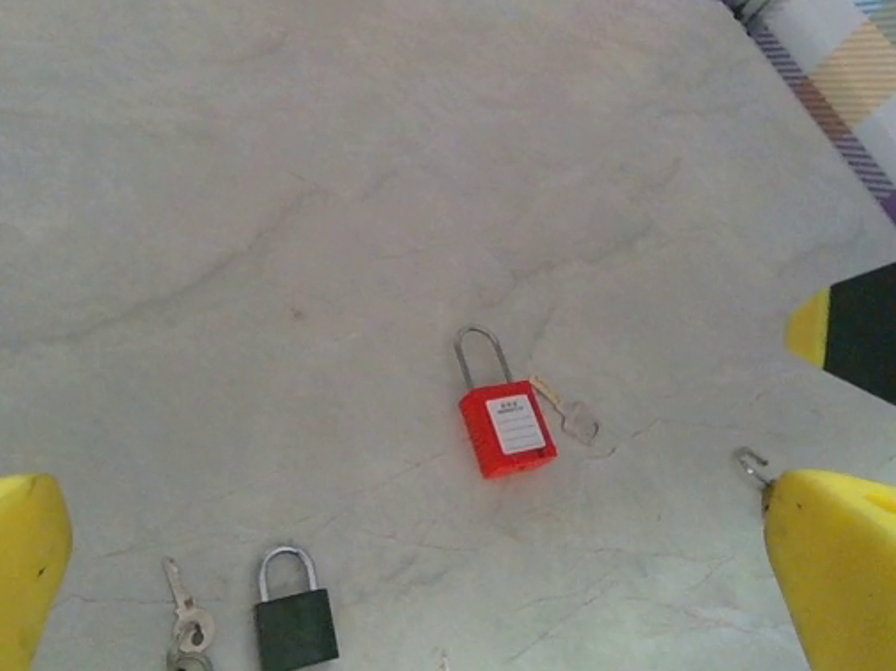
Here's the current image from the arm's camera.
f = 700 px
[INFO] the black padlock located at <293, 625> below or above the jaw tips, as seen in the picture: below
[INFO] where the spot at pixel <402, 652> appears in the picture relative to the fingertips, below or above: below
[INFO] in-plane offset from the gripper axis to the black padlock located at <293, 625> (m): left 0.05, then down 0.20
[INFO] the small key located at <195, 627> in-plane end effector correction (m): left 0.09, then down 0.19
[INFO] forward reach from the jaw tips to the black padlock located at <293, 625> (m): 0.12
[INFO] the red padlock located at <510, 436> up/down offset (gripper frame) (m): down 0.18
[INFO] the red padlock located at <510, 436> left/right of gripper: right
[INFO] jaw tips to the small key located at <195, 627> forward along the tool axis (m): 0.12
